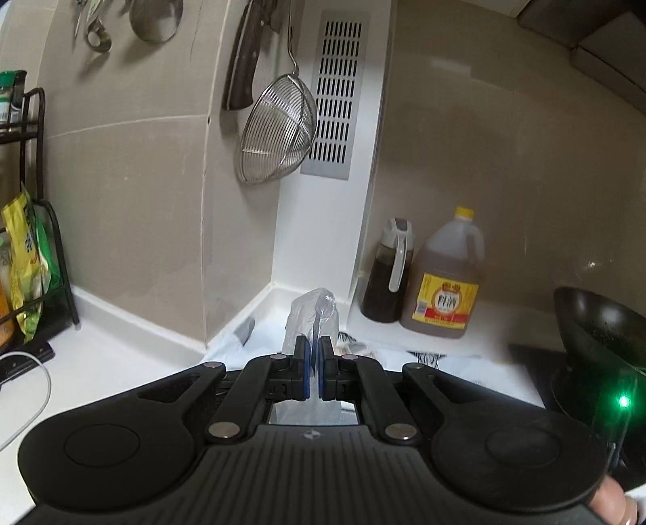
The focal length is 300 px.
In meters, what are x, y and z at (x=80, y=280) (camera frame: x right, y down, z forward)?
(-0.403, 0.022, 0.405)

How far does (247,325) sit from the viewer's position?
1.410 feet

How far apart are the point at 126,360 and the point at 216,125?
1.143ft

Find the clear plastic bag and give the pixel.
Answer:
(311, 319)

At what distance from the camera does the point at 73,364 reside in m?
0.33

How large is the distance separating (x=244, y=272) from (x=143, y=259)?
149 millimetres

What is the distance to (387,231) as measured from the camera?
54.5 centimetres

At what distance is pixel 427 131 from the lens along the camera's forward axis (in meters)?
0.52

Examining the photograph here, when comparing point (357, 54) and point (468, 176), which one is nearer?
point (357, 54)

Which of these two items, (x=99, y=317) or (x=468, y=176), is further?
(x=468, y=176)

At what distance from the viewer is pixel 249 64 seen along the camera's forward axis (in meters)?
0.26

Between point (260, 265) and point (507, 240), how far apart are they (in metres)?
0.51

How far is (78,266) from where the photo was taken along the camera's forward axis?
1.292 ft

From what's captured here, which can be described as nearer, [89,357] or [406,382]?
[406,382]

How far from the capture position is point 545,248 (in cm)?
53.1

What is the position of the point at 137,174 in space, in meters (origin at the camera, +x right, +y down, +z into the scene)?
(-0.213, -0.112, 0.306)

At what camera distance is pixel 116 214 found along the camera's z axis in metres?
0.33

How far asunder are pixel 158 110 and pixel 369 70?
0.32m
